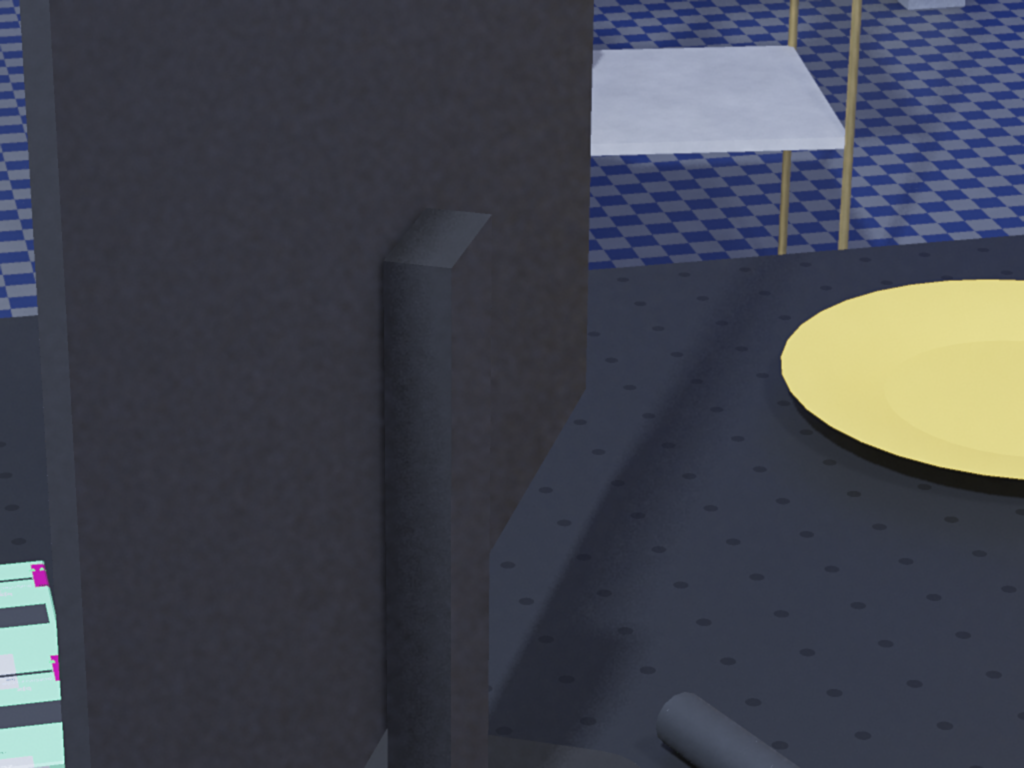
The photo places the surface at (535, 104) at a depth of 4.2 feet.
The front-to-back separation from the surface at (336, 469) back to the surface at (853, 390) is 1.9 feet.
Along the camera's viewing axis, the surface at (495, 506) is 4.2 feet out.
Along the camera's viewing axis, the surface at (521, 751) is 4.2 feet out.
